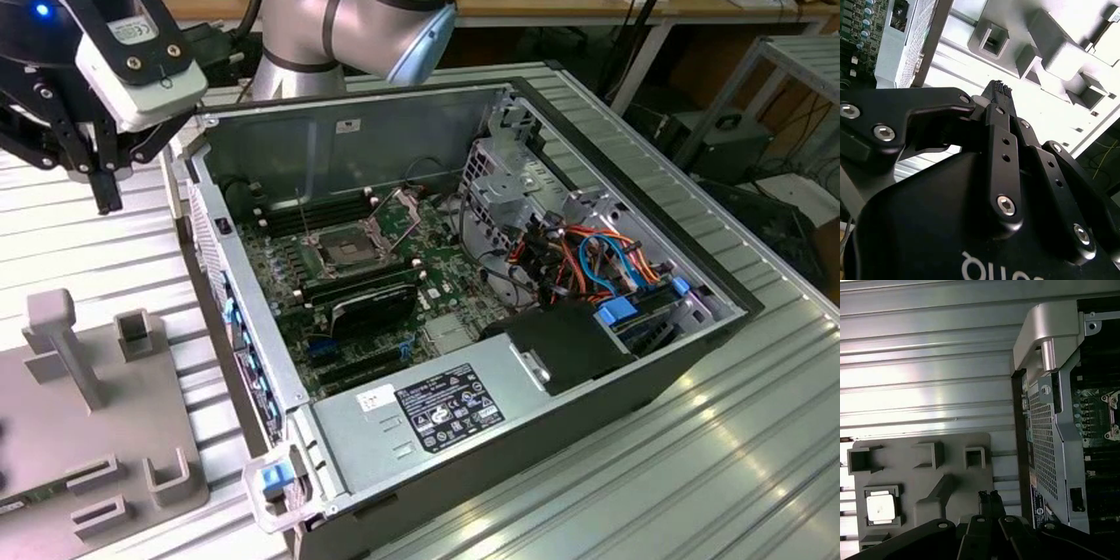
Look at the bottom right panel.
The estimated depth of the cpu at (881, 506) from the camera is thirty-four centimetres.
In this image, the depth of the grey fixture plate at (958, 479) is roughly thirty-six centimetres.
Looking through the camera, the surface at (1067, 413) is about twenty-one centimetres away.
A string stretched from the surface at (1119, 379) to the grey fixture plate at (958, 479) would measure twenty-eight centimetres.
